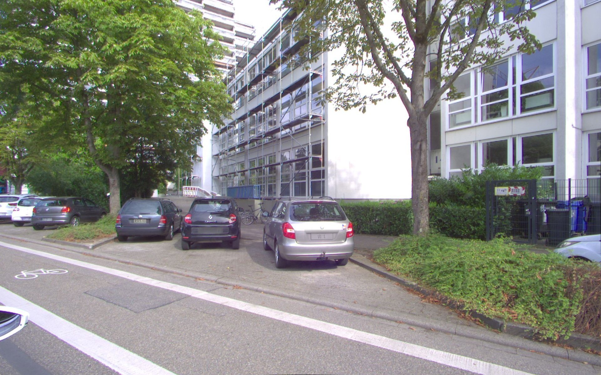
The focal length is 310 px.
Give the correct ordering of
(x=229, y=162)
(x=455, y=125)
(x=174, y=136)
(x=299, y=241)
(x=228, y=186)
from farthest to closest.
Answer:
(x=229, y=162) → (x=228, y=186) → (x=455, y=125) → (x=174, y=136) → (x=299, y=241)

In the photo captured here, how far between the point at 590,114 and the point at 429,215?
12415 mm

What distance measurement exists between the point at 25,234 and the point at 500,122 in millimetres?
21310

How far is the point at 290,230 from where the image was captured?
6.14 metres

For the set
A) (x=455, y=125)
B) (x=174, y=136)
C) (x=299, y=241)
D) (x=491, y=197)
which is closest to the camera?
(x=299, y=241)

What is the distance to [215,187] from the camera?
101 feet

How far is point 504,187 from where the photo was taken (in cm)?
961

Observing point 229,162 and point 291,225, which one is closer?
point 291,225

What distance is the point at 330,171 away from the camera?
15381mm

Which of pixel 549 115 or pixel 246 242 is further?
pixel 549 115

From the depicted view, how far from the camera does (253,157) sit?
23711 mm

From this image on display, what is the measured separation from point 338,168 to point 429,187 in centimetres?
891

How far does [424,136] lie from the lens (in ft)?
22.2

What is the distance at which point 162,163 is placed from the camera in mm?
19960

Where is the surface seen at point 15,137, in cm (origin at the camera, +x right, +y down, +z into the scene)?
(-1748, -326, 1882)

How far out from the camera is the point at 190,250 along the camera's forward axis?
885 centimetres

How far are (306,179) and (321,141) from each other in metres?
2.34

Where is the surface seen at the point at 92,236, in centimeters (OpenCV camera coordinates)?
(-711, 143, 1049)

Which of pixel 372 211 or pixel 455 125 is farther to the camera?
pixel 455 125

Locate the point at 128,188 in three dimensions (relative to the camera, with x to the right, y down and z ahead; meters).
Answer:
(-11.66, -0.31, 20.73)

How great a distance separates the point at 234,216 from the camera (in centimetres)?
902

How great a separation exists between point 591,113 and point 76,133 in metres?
24.7

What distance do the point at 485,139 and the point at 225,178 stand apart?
911 inches
